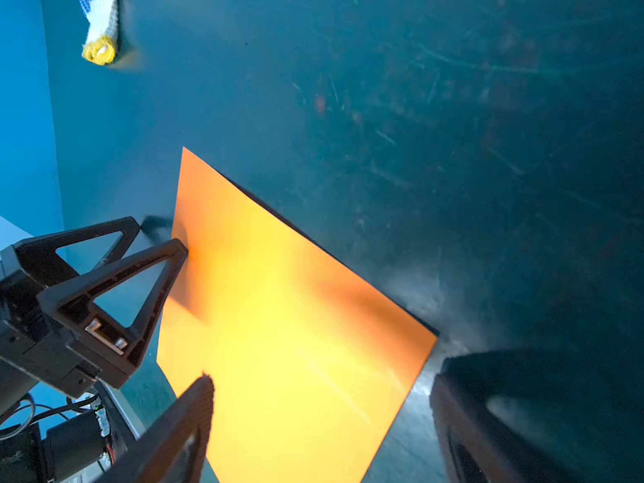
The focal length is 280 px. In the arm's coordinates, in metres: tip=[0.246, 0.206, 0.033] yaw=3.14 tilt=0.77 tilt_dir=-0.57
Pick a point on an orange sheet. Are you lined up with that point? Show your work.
Orange sheet: at (311, 352)
Where the gripper would land if lowered straight down: (359, 357)
Error right in the image ≈ -0.026 m
Error up in the image ≈ -0.007 m
Image right, in the arm's axes = (cos(yaw), sin(yaw)) = (cos(3.14), sin(3.14)) = (-1.000, 0.002)
Image up, in the arm's axes = (-sin(yaw), cos(yaw)) = (-0.002, -1.000)
Move = error right × image right + error up × image up = -0.026 × (-1.000, 0.002) + (-0.007) × (-0.002, -1.000) = (0.026, 0.007) m
New position = tip + move = (0.246, 0.206) + (0.026, 0.007) = (0.272, 0.213) m
Length of the move = √(0.026² + 0.007²) = 0.027 m
Lined up (within 0.02 m)? 0.027 ≥ 0.02, so no
